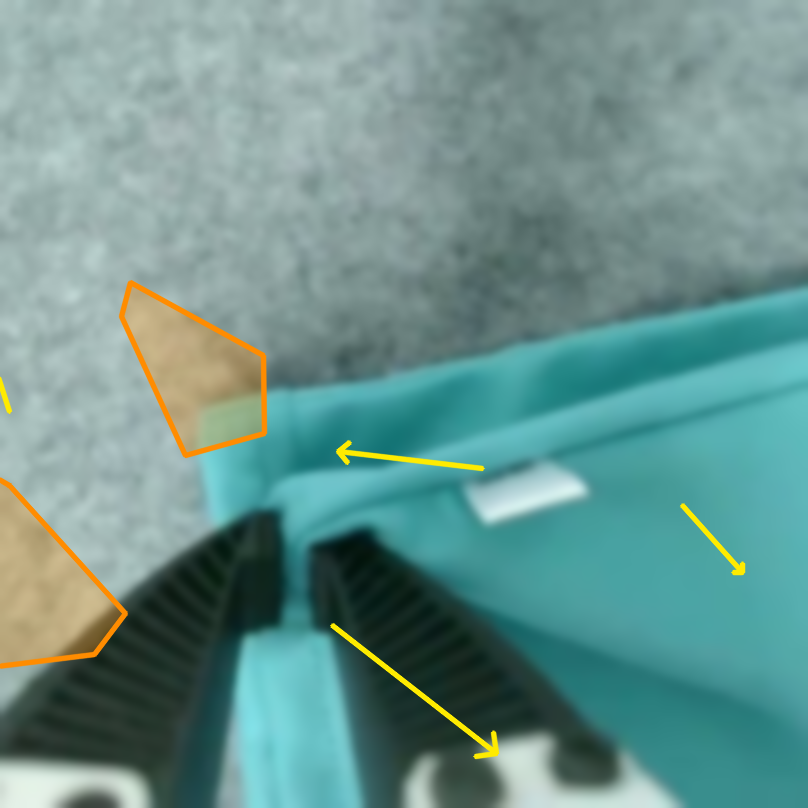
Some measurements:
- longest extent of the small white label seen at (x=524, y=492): 1.8cm
